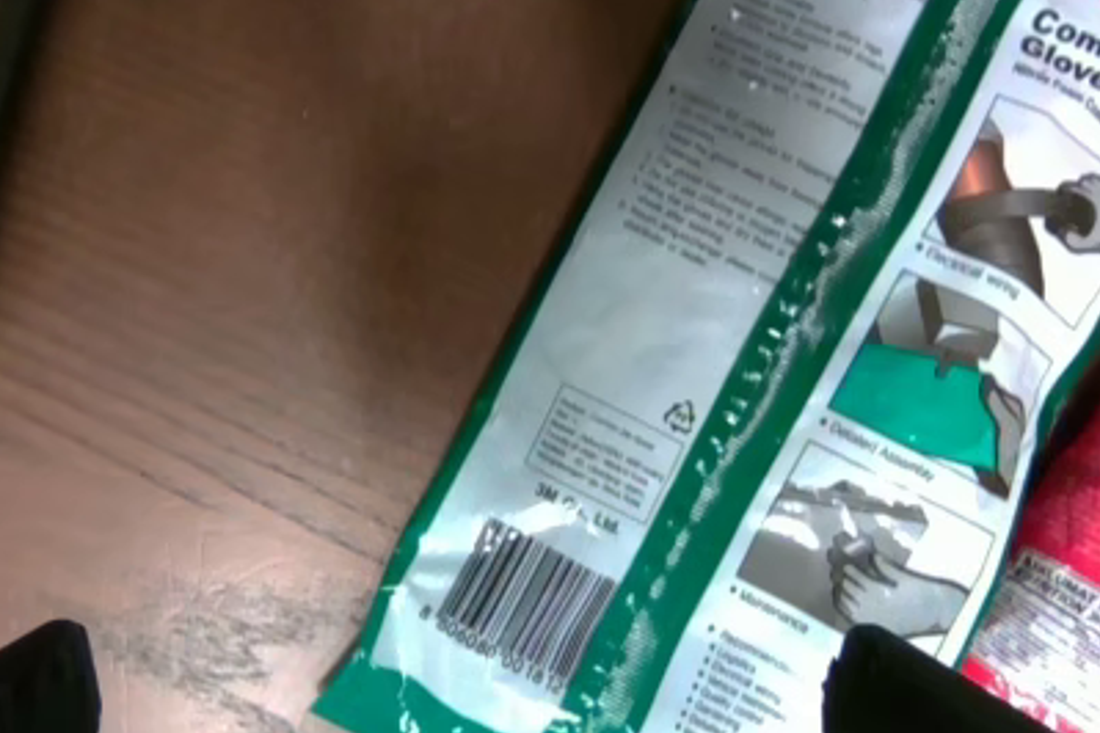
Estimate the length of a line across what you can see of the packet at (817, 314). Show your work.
Real size ~ 12.5 cm
Endpoints: (590, 198), (1043, 431)
Apparent size = sqrt((1043 - 590)**2 + (431 - 198)**2) = 509 px
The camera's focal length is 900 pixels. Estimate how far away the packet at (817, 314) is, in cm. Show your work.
Distance from the camera = focal length * real size / apparent size = 900 * 12.5 / 509 = 22.1 cm
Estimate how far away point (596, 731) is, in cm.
22.0
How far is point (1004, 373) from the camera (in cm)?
21.4
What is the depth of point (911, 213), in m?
0.21
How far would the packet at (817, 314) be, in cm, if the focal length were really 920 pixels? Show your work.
Distance from the camera = focal length * real size / apparent size = 920 * 12.5 / 509 = 22.6 cm
